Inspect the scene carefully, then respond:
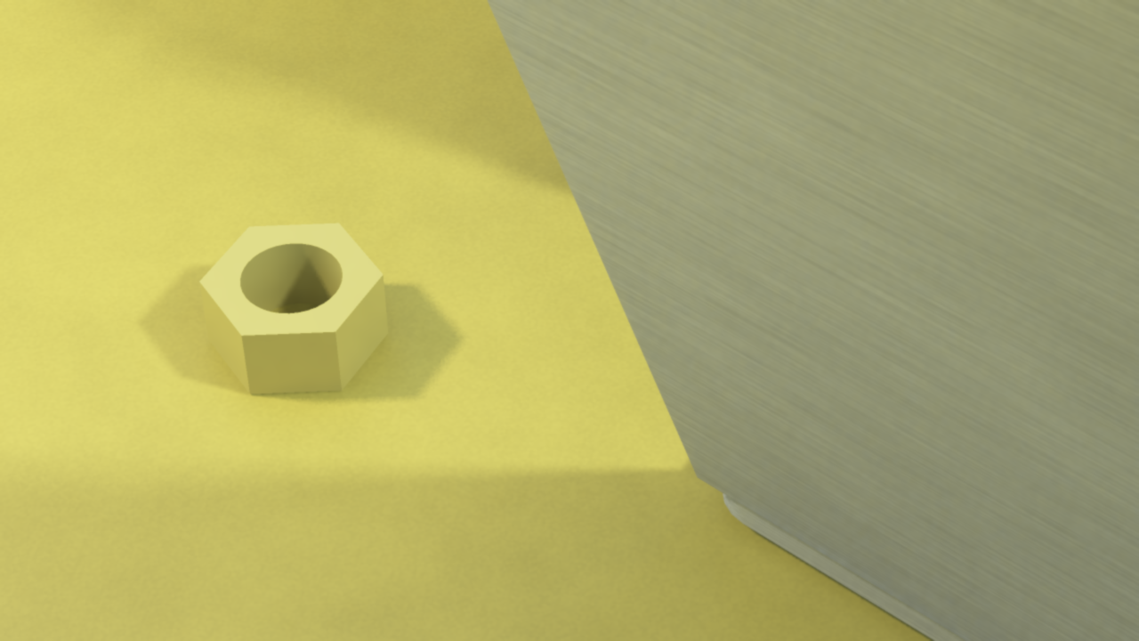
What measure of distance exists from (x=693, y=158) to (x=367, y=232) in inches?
6.43

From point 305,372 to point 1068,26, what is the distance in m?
0.218

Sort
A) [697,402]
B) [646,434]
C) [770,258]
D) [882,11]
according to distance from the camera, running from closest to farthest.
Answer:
[882,11] < [770,258] < [697,402] < [646,434]

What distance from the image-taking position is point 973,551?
12.40 inches

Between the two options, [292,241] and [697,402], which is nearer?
[697,402]

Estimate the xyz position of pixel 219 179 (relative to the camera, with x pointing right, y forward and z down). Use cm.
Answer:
(-6.2, 43.5, -2.5)

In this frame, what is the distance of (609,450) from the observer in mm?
387

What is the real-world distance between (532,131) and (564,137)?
0.154m

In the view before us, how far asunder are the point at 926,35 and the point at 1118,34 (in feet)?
0.078

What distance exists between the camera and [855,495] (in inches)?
12.93

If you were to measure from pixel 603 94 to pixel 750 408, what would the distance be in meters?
0.071

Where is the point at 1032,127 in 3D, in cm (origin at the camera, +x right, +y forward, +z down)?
(4.0, 21.2, -1.7)

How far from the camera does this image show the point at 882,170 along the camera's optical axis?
0.783ft

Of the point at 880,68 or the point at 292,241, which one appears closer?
the point at 880,68

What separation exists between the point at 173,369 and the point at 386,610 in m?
0.063

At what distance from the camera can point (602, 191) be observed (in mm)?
296

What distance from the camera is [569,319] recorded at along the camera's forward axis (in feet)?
1.340

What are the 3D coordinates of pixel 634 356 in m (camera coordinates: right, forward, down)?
(0.011, 0.402, 0.006)

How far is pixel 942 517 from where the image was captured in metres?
0.312

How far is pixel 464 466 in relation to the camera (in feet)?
1.262

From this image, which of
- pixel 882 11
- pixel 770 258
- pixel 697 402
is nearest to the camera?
pixel 882 11

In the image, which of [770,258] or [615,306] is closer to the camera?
[770,258]

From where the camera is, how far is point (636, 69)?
259 millimetres
